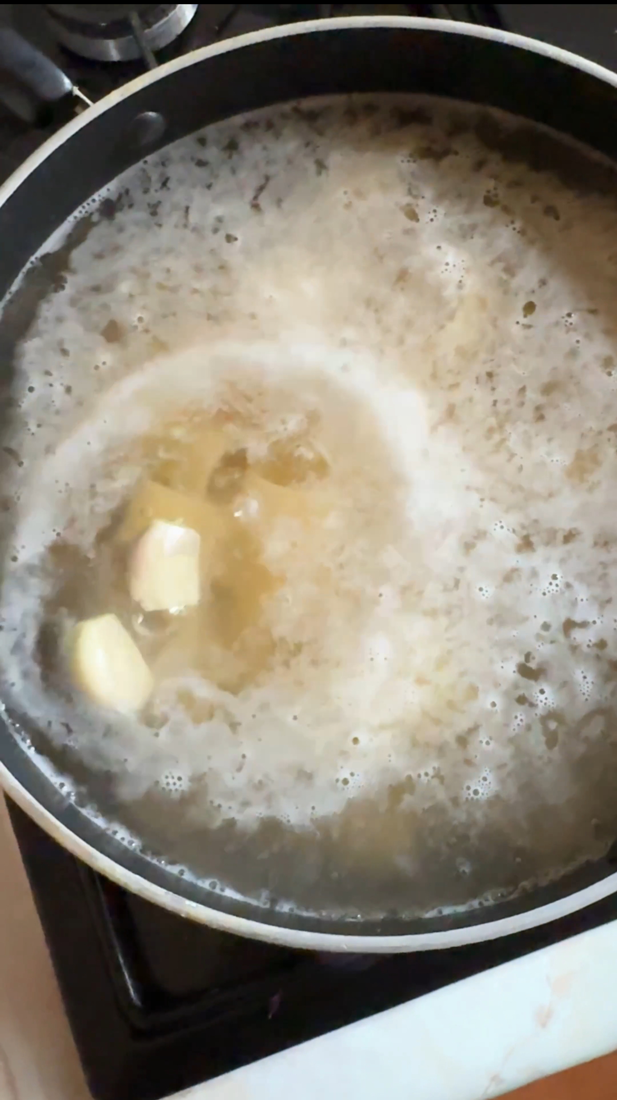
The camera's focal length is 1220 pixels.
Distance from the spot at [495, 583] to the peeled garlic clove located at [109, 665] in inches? 4.2 inches
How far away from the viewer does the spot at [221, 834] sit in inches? 12.7 inches
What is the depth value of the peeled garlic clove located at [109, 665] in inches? 12.7 inches
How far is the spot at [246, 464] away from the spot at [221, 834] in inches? 3.9 inches
